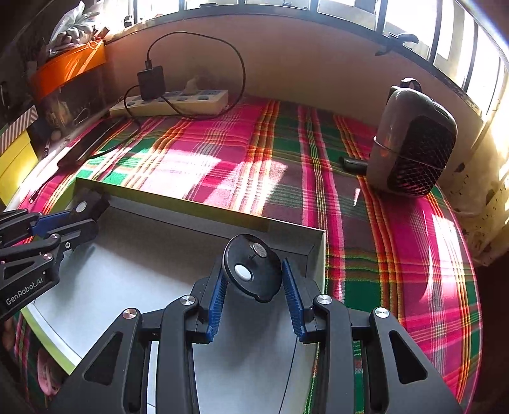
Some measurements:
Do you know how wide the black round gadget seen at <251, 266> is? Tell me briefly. Somewhere near 4.0 centimeters.
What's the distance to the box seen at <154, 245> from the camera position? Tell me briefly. 14.2 centimeters.
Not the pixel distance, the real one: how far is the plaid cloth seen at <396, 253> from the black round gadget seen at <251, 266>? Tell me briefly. Around 15.0 centimeters.
